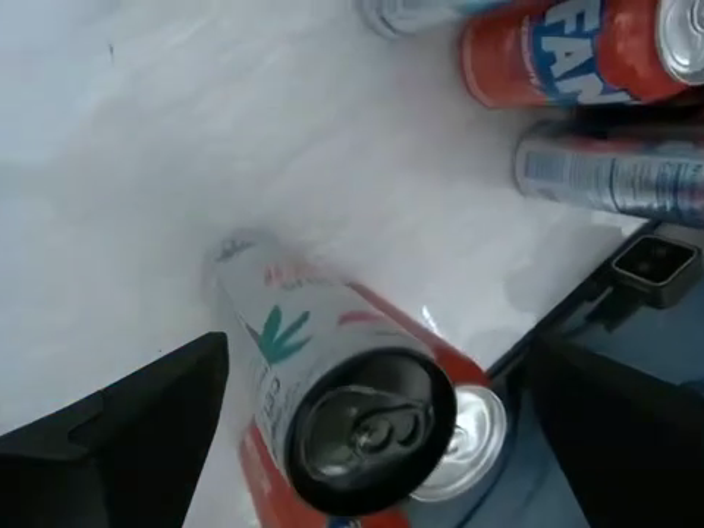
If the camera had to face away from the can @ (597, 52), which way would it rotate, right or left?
Left.
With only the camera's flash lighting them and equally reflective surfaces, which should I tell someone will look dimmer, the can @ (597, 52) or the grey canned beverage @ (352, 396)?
The can.
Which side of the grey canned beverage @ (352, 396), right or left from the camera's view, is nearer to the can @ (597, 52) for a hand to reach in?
Right.
